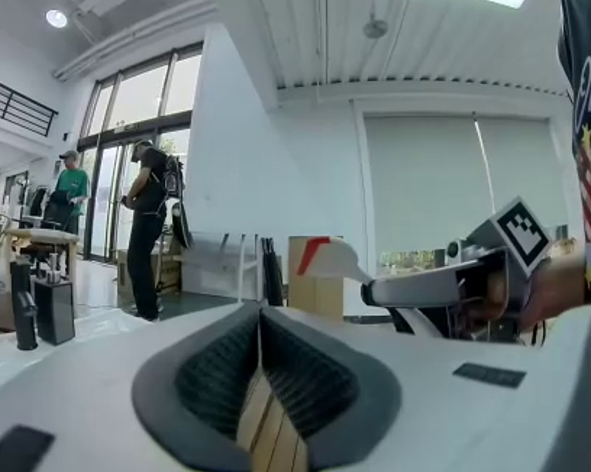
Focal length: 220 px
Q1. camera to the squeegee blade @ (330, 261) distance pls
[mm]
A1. 185 millimetres

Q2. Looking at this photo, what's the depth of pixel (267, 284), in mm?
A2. 2414 millimetres

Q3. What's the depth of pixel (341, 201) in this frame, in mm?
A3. 2476 millimetres

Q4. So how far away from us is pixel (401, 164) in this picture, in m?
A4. 2.525 metres

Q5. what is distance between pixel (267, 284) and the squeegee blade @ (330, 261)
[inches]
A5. 91.0 inches

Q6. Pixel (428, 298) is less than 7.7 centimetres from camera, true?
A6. no

